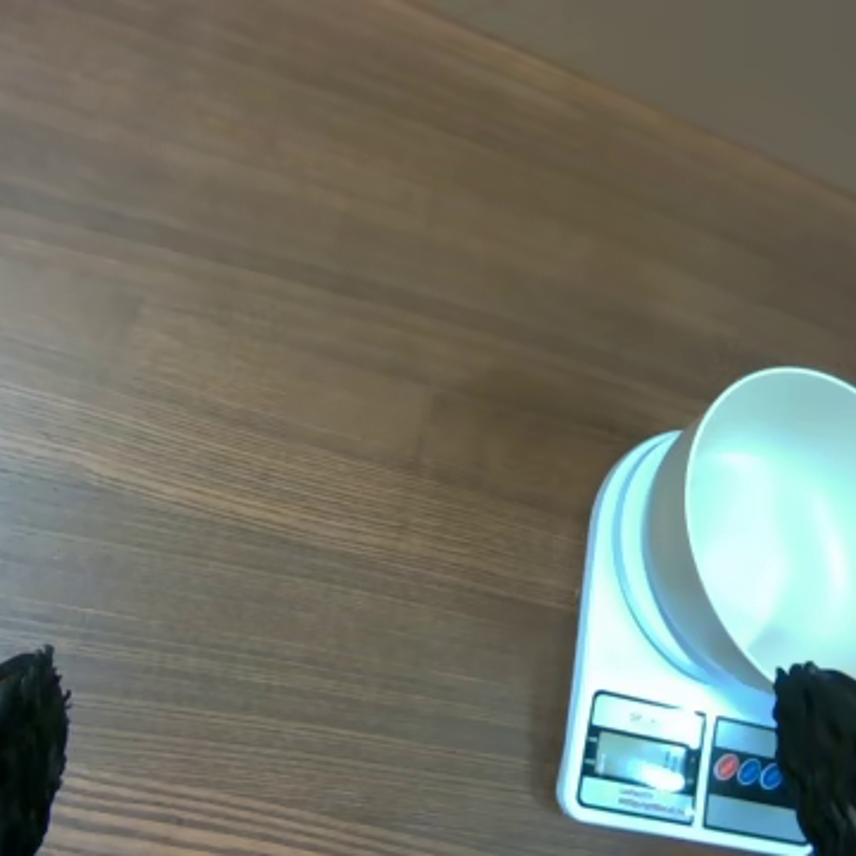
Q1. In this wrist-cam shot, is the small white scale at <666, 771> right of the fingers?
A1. Yep

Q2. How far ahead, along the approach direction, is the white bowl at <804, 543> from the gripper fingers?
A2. 11.3 inches

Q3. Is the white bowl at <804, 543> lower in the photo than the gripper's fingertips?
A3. Nope

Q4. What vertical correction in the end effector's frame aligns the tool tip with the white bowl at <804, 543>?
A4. Down by 6.8 inches

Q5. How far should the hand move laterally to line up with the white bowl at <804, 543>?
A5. Right by 8.1 inches

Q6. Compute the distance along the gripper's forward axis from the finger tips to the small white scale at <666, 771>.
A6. 7.9 inches

